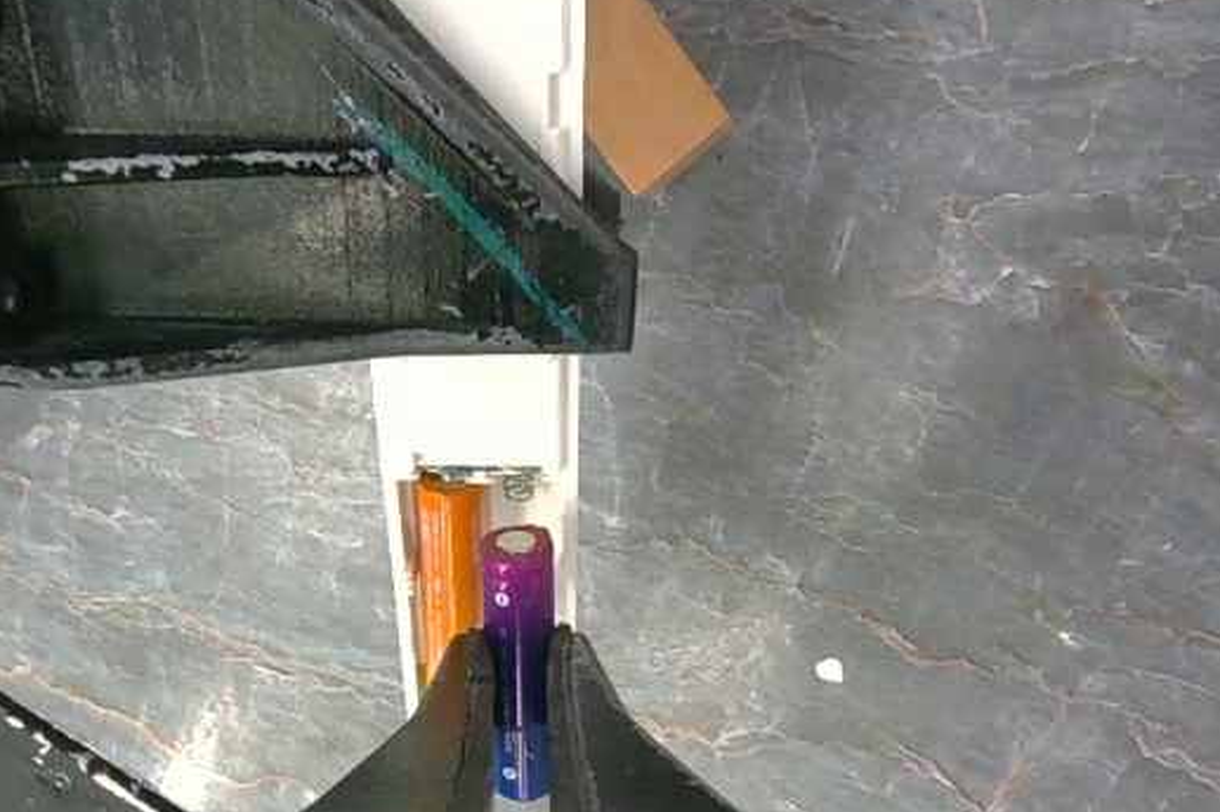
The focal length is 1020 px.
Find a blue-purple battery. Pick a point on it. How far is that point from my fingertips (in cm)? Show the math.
Where the fingertips would meet: at (525, 654), depth ≈ 14.9 cm
Blue-purple battery: at (515, 551), depth ≈ 13.7 cm
Ahead = object depth - fingertip depth = 13.7 - 14.9 = -1.2 cm
Right of the fingertips ≈ -0.1 cm
Down from the fingertips ≈ -1.5 cm
Straight-line distance = sqrt(ahead^2 + right^2 + down^2) = sqrt((-1.2)^2 + (-0.1)^2 + (-1.5)^2) = 1.9 cm
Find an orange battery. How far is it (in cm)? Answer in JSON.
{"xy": [454, 503], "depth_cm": 15.0}
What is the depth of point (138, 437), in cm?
28.1
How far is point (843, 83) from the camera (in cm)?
21.8
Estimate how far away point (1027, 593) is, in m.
0.240
